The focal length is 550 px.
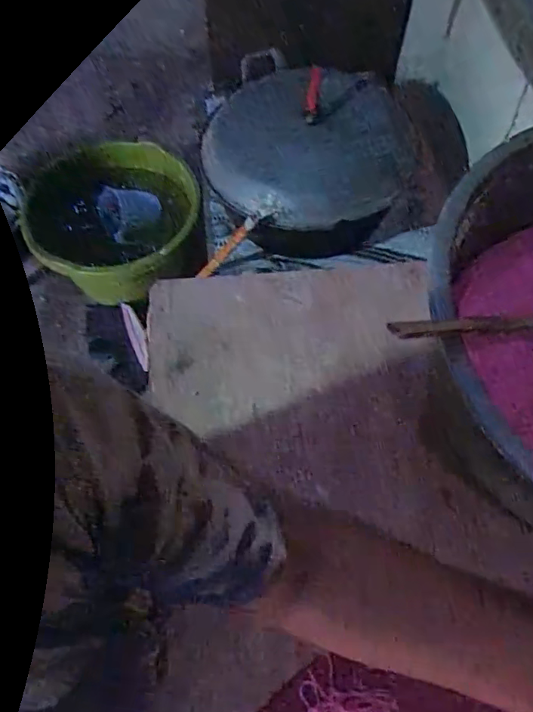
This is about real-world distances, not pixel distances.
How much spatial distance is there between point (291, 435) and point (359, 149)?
0.94 metres

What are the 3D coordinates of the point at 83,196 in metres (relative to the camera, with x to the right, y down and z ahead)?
(-0.608, -0.528, 1.838)

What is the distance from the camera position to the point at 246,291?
63.9 cm

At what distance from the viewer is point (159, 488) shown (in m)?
0.29

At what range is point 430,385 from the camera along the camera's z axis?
0.55m

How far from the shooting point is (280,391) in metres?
0.58

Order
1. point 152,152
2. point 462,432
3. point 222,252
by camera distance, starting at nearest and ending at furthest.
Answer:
point 462,432, point 222,252, point 152,152

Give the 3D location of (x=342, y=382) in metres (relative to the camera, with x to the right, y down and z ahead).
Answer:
(0.079, 0.028, 0.577)

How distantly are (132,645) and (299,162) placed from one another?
4.113ft

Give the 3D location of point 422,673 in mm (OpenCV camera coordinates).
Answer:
(105, 212, 371)

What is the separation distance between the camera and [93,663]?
0.29 meters

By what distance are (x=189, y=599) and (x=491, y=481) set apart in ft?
1.05

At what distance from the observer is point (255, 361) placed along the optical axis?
60.1cm

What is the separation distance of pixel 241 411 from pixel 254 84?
3.583 feet

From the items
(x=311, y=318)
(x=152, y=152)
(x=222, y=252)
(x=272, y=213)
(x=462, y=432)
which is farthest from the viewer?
(x=152, y=152)

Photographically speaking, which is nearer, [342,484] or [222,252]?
[342,484]

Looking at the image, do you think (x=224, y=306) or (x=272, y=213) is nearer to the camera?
(x=224, y=306)

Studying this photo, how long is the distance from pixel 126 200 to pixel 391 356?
58.35 inches

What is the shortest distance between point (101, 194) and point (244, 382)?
1461mm

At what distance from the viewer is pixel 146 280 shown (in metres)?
1.57

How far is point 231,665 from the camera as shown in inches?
18.31

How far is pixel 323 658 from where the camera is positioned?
18.31 inches

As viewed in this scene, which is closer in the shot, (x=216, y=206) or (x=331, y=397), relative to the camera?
(x=331, y=397)
